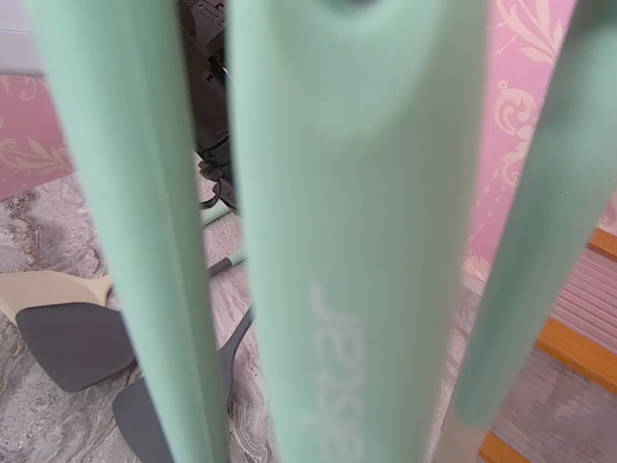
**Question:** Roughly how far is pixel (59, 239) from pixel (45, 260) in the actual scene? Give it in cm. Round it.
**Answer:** 3 cm.

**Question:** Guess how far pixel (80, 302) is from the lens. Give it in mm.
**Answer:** 506 mm.

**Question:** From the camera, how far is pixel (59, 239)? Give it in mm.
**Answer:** 601 mm.

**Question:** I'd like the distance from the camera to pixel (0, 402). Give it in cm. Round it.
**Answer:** 45 cm.

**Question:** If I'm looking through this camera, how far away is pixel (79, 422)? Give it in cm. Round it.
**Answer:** 44 cm.

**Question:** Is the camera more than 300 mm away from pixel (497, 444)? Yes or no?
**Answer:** Yes.

